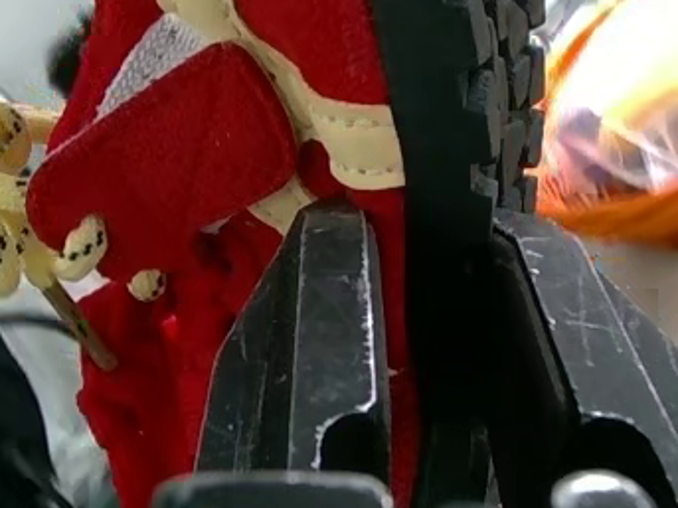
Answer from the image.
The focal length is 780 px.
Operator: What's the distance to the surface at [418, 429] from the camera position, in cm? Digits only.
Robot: 10
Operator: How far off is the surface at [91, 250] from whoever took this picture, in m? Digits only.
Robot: 0.13
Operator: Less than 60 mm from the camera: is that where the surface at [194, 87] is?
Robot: no
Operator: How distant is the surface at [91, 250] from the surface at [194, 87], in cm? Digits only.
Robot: 4
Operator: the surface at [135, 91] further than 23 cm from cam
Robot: no
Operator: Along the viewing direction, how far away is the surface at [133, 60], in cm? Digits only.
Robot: 11
